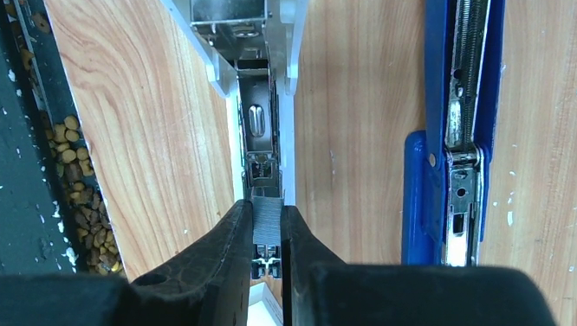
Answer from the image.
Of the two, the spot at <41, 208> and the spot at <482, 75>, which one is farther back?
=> The spot at <41, 208>
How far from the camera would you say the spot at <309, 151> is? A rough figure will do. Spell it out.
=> Eighteen centimetres
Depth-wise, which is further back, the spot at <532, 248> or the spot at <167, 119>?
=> The spot at <532, 248>
